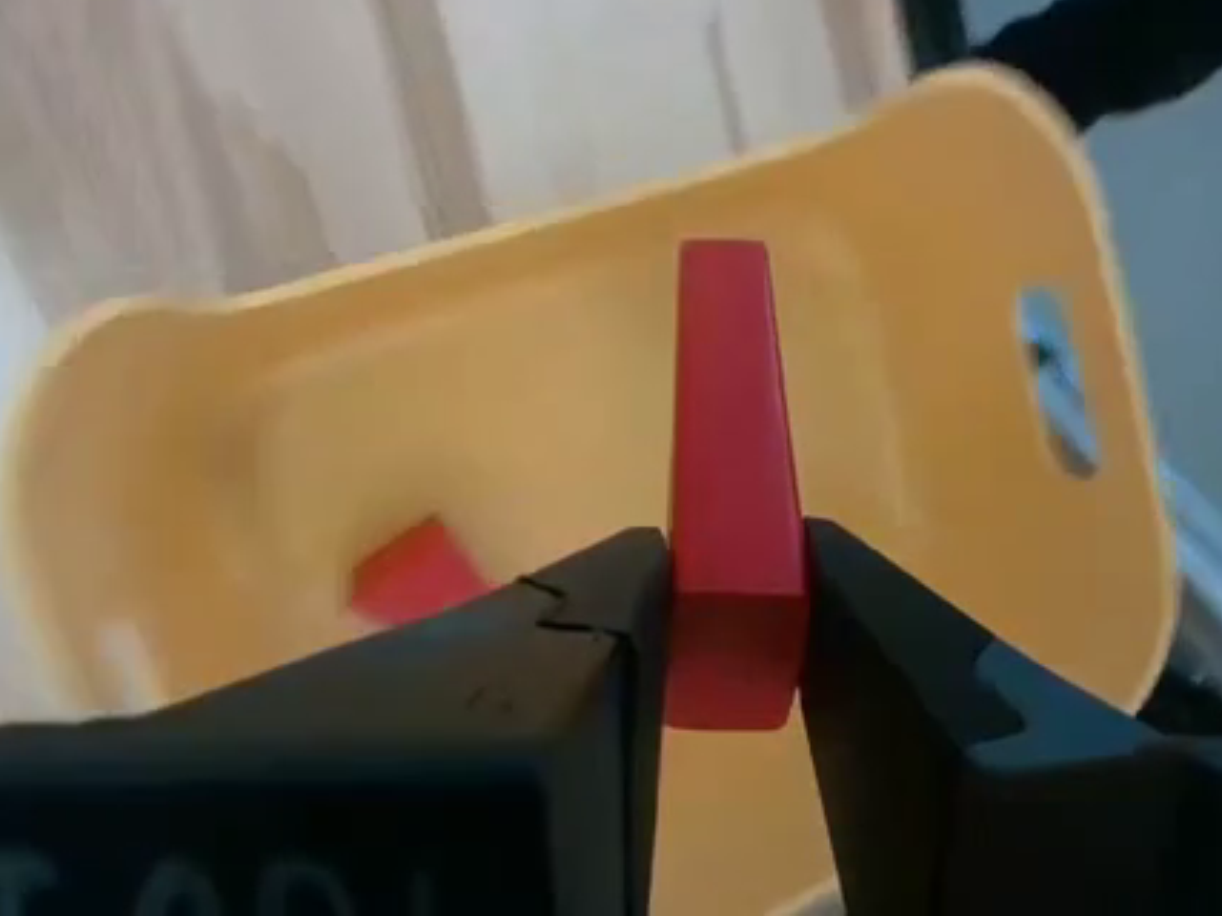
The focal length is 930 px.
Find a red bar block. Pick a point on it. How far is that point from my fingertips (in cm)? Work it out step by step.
Where the fingertips would meet: pixel (722, 572), depth ≈ 11.0 cm
Red bar block: pixel (734, 459), depth ≈ 10.5 cm
Ahead = object depth − fingertip depth = 10.5 − 11.0 = -0.5 cm
Right of the fingertips ≈ 0.1 cm
Down from the fingertips ≈ -1.3 cm
Total distance = √(ahead² + right² + down²) = √((-0.5)² + 0.1² + (-1.3)²) = 1.4 cm
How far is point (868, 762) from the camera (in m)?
0.082
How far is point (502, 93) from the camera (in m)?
0.233
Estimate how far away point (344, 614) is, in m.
0.227
